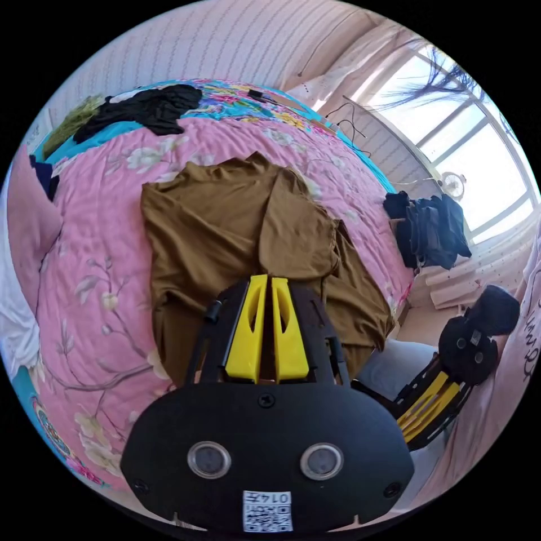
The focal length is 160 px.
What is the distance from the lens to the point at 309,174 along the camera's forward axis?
434 millimetres

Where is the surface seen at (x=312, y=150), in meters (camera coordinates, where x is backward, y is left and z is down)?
(-0.504, -0.162, -0.502)

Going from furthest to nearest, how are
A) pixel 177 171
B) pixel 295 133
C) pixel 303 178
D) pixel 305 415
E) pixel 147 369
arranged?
1. pixel 295 133
2. pixel 303 178
3. pixel 177 171
4. pixel 147 369
5. pixel 305 415

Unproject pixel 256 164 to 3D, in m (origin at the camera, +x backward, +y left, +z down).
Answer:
(-0.336, 0.037, -0.275)

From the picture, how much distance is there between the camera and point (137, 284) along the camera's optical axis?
0.583ft

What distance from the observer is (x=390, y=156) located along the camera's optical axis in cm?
105.4

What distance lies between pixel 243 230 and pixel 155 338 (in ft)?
0.73

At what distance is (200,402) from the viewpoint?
0.04 m

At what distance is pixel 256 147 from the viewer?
0.38 metres

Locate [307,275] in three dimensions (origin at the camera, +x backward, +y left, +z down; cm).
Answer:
(-28.4, -6.6, 0.0)

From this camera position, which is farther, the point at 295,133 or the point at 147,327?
the point at 295,133

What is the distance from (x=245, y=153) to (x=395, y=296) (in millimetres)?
623

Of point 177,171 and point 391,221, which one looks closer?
point 177,171

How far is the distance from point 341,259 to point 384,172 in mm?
1670

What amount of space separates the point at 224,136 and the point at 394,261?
0.70m

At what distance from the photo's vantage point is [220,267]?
23.6 cm

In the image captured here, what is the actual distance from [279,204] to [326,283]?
0.632ft

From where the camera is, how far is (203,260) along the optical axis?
0.749 feet

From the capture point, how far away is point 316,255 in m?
0.31

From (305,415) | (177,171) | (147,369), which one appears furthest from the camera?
(177,171)

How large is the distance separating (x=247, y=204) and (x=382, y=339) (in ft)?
1.52

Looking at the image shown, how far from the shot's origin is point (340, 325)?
0.29 meters

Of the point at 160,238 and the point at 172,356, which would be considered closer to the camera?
the point at 172,356
